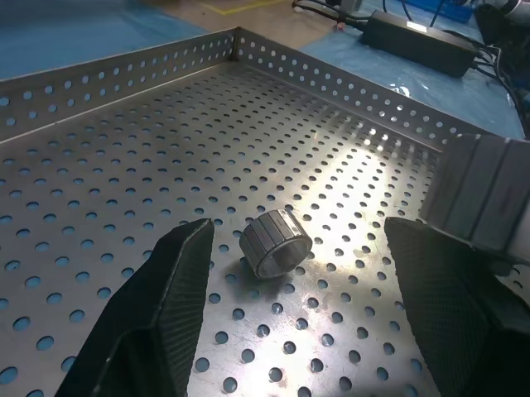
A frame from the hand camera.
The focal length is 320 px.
depth at the metal roller near <275, 243> - 6 inches
